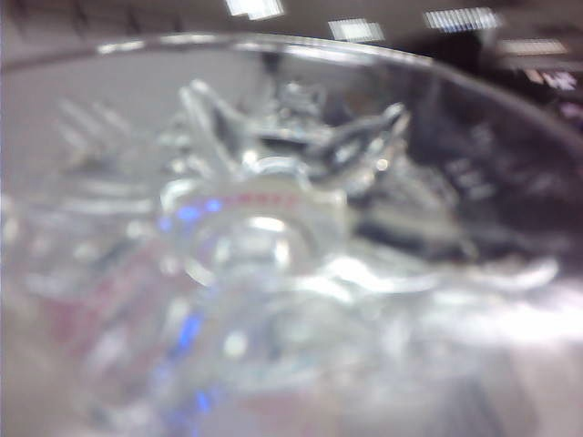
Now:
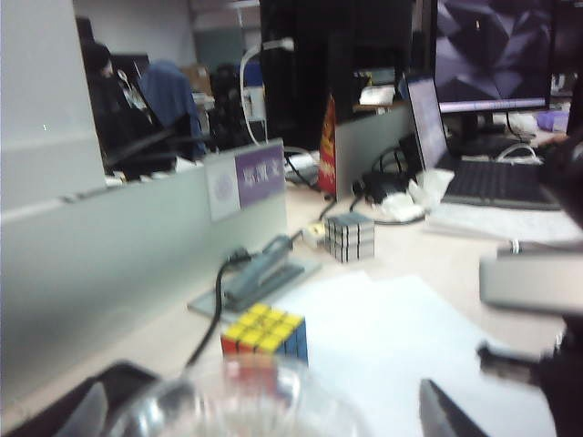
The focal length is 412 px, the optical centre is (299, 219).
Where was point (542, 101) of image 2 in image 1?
out of view
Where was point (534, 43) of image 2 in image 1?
out of view
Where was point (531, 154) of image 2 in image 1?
out of view
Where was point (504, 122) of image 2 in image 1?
out of view
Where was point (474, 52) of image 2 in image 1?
out of view
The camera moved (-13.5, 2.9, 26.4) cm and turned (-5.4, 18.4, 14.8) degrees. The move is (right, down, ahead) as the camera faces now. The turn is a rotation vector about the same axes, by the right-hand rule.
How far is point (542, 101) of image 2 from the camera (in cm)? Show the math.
In image 1: out of view, so can't triangulate
Depth: about 136.1 cm
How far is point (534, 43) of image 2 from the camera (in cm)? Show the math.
In image 1: out of view, so can't triangulate
Depth: about 129.8 cm
